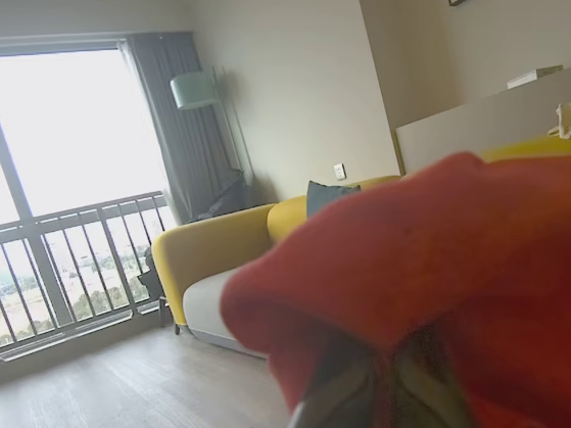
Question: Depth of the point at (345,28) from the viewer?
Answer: Looks like 235.2cm.

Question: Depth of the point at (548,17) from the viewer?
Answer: Looks like 171.5cm.

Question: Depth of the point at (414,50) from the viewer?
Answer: Looks like 231.2cm.

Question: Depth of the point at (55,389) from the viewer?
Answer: Looks like 265.6cm.

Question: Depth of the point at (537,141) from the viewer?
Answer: Looks like 143.2cm.

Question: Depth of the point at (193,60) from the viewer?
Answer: Looks like 365.8cm.

